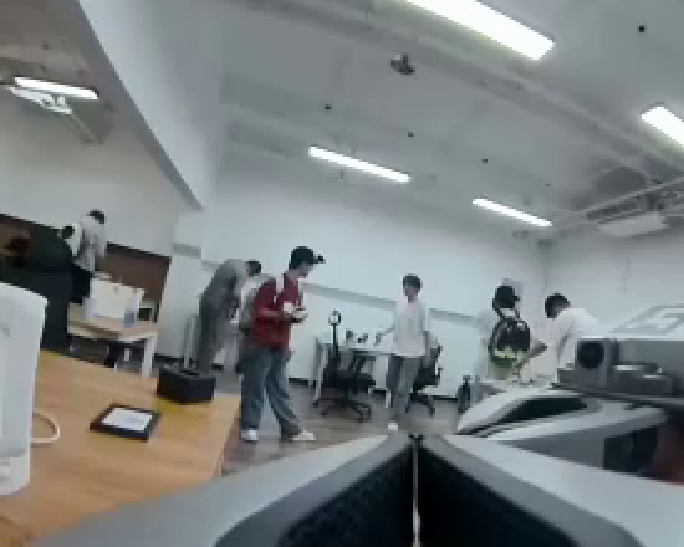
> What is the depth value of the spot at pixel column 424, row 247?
5426 millimeters.
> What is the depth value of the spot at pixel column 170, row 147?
3141 millimeters.
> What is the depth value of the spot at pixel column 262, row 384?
3009 millimeters.
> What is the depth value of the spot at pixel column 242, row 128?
4782 millimeters.
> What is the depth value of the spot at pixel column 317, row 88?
3867 millimeters.
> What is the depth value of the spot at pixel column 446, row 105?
3631 millimeters.
